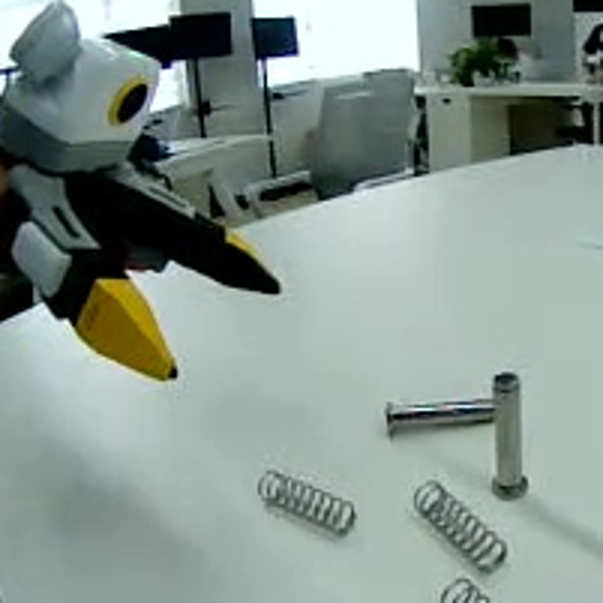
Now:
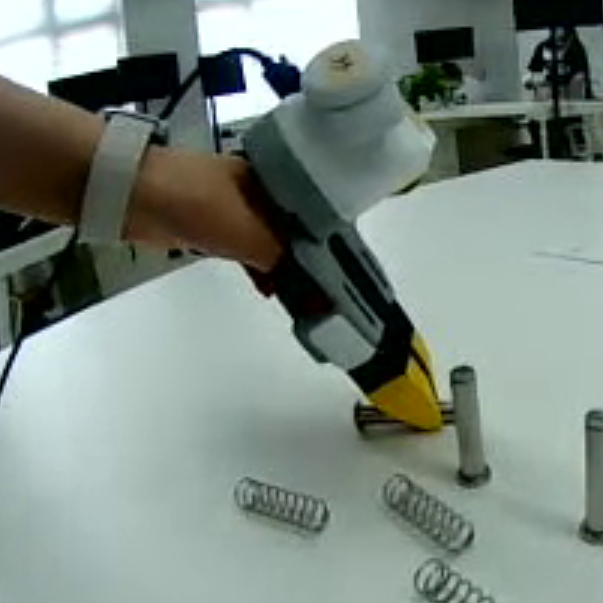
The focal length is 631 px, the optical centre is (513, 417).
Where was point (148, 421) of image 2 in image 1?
[175, 397]
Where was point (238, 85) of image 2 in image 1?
[290, 48]
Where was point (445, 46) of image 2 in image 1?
[502, 22]
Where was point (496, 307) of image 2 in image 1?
[542, 301]
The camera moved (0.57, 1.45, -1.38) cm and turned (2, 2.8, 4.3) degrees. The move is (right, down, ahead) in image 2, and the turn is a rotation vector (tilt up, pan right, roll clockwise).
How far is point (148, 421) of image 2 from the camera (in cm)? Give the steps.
Same point in image 1: (175, 397)
Lens distortion: too large to triangulate
Depth by eye ~ 39.2 cm
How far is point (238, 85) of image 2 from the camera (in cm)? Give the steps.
Same point in image 1: (290, 48)
Lens distortion: too large to triangulate
Depth by eye ~ 392.9 cm
